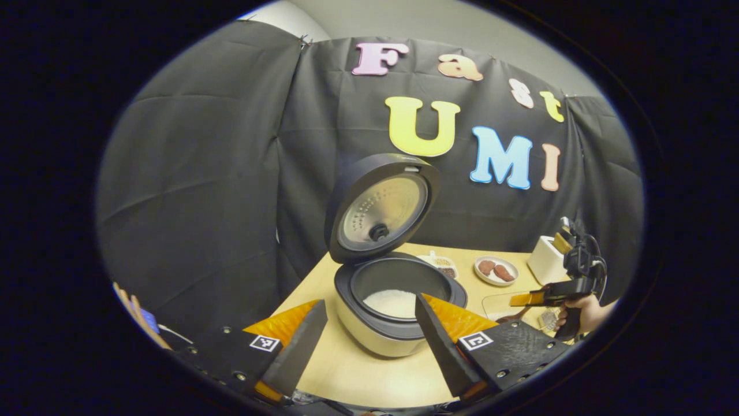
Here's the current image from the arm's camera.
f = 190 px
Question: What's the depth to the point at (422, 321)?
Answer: About 110 millimeters.

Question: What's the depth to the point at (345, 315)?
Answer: About 309 millimeters.

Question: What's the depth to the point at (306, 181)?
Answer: About 869 millimeters.

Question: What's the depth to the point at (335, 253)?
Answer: About 342 millimeters.

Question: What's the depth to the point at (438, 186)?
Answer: About 368 millimeters.

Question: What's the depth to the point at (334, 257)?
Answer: About 352 millimeters.

